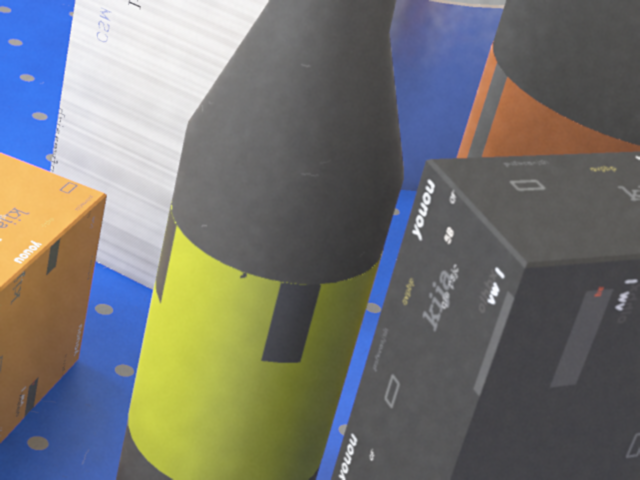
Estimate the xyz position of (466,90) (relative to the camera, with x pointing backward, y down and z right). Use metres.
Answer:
(-0.664, -0.067, 0.066)

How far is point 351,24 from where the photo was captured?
36.3cm

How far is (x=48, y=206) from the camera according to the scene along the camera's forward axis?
1.558ft

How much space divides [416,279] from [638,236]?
0.164 ft

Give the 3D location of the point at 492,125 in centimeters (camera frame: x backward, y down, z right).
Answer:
(-43.7, -3.4, 5.1)

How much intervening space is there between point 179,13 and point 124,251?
4.04 inches

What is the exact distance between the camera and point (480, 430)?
1.051 feet

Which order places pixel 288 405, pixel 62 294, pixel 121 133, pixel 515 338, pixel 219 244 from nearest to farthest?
pixel 515 338
pixel 219 244
pixel 288 405
pixel 62 294
pixel 121 133

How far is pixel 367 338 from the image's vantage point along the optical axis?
57.8 centimetres

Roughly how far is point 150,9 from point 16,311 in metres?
0.130

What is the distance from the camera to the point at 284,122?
14.54 inches

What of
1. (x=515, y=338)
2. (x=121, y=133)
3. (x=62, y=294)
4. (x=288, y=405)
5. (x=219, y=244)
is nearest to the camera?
(x=515, y=338)

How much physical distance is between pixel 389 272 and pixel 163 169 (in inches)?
4.79

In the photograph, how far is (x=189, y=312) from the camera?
1.308 feet

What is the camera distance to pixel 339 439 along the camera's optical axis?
521mm

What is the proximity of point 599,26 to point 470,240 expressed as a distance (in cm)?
11.2

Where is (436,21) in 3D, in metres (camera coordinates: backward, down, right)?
(-0.638, -0.094, 0.050)

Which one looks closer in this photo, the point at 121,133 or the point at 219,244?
the point at 219,244

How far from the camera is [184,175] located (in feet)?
1.282

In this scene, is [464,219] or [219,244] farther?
[219,244]

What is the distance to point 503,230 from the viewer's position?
12.06 inches

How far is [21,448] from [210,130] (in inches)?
6.08
